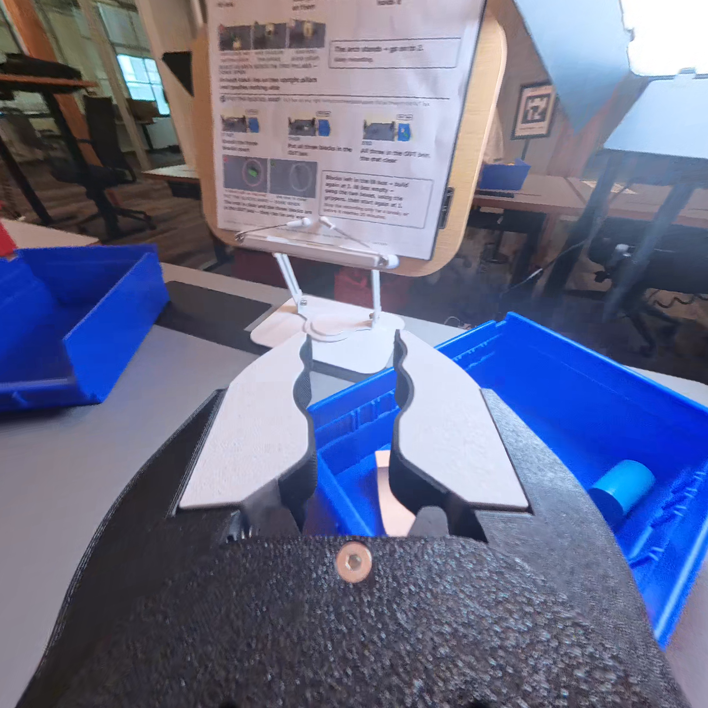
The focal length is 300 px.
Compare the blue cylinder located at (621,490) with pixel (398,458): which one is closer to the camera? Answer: pixel (398,458)
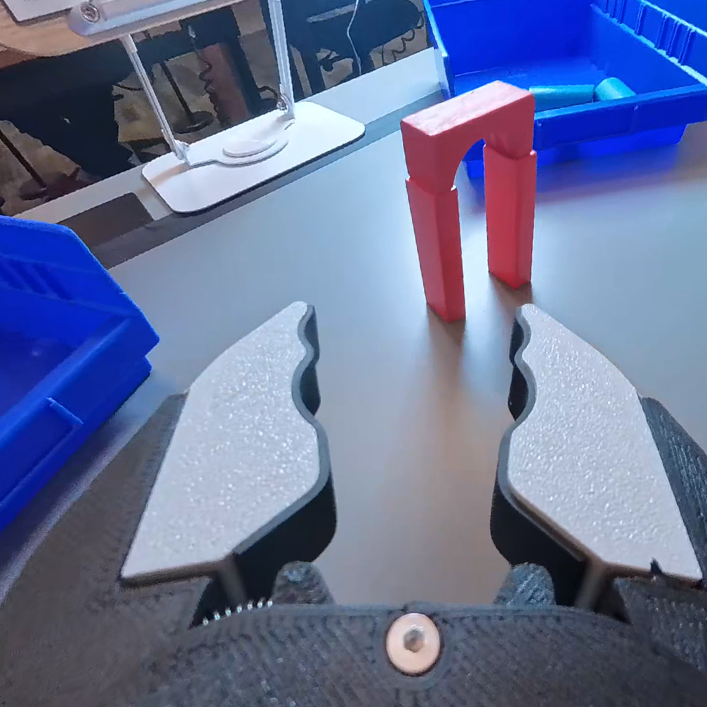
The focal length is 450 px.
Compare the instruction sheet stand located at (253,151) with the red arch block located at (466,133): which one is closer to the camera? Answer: red arch block
